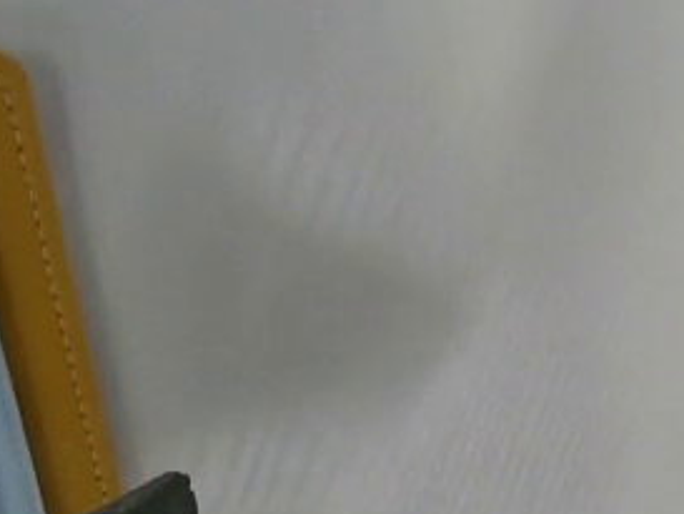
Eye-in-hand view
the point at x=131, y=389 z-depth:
18 centimetres.
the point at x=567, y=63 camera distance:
19 centimetres.
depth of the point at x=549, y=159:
20 centimetres.
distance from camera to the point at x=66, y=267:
17 centimetres.
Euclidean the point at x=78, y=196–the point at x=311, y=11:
5 centimetres.
